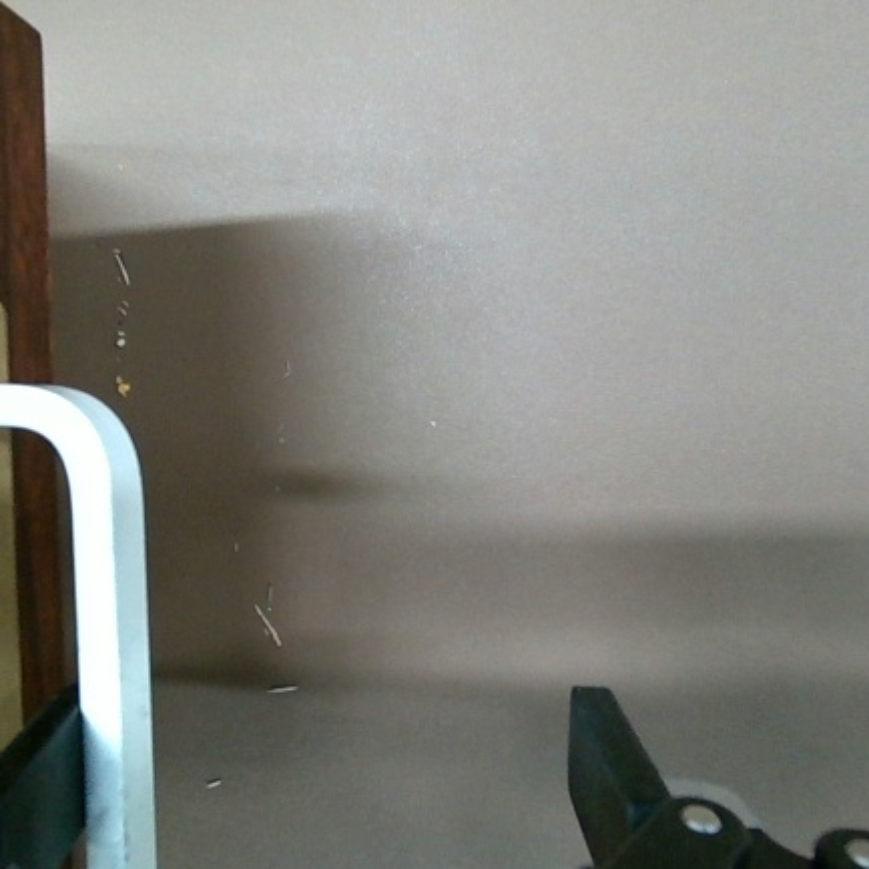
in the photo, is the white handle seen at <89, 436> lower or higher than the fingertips higher
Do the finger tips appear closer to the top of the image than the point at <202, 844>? yes
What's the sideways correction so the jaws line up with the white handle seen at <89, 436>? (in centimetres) left: 4.2 centimetres
